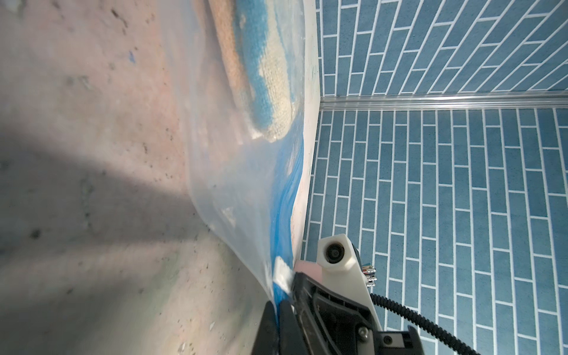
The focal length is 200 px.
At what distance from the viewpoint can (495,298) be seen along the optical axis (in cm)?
51.0

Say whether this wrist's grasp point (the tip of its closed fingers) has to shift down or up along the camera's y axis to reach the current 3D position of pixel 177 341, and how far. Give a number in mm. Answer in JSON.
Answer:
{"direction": "down", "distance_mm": 26}

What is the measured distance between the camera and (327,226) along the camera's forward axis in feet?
2.127

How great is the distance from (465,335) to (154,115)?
0.781 metres

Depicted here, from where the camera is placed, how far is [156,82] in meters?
0.079

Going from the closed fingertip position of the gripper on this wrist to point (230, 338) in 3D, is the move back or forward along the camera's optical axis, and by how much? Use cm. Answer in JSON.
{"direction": "forward", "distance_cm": 7.7}

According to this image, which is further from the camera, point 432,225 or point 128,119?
point 432,225

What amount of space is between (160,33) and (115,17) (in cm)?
1.7

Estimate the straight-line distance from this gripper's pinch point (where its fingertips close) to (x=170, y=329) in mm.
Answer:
58

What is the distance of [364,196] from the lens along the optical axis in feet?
2.105

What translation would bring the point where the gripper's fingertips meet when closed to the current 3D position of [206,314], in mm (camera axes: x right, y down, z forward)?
(-47, 27, 37)

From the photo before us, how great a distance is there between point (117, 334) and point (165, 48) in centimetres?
10.7

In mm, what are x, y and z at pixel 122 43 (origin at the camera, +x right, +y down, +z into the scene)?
(-52, -46, 67)

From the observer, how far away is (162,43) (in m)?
0.080

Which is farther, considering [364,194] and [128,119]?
[364,194]

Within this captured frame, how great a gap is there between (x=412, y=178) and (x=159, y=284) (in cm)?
71.1

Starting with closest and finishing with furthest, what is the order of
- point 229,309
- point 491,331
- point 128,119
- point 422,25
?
point 128,119
point 229,309
point 422,25
point 491,331

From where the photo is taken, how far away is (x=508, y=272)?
1.688ft

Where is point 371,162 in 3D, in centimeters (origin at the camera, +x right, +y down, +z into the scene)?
(31.1, -8.3, 65.8)

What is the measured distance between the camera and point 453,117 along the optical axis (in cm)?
62.7

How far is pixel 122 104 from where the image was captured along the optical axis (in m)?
0.068

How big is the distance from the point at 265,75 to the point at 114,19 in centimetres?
9.0

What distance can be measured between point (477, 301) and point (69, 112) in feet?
2.614

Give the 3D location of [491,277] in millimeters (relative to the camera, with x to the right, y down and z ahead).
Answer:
(562, 213, 520)

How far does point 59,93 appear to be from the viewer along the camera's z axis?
0.053 meters

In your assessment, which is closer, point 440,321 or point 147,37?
point 147,37

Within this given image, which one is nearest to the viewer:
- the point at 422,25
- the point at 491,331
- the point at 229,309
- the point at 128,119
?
the point at 128,119
